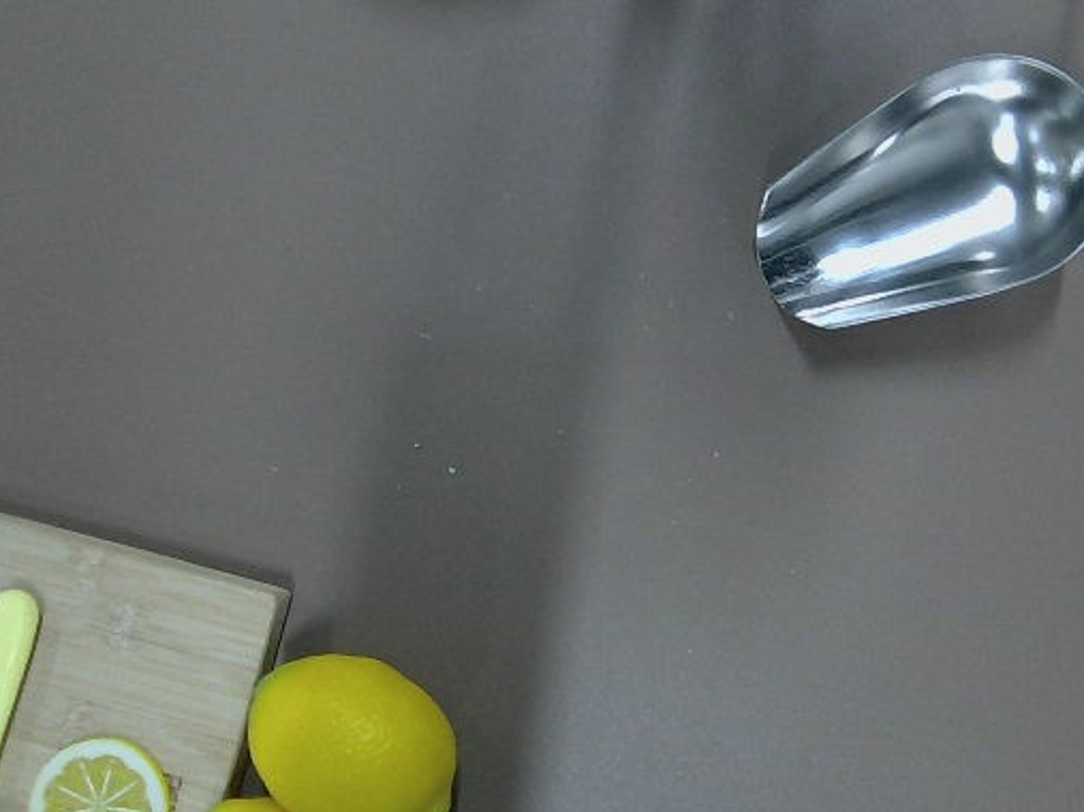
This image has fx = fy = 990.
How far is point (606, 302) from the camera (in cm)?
44.7
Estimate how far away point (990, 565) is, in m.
0.43
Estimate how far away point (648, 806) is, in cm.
42.9
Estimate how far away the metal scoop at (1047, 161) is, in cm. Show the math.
Actual size ≈ 8.6 cm
Endpoints: (1012, 56), (1077, 251)
Size in the image = √((1077 - 1012)² + (251 - 56)²) = 206 px
Depth = focal length × actual size / size in the image = 990 × 8.6 / 206 = 41.3 cm
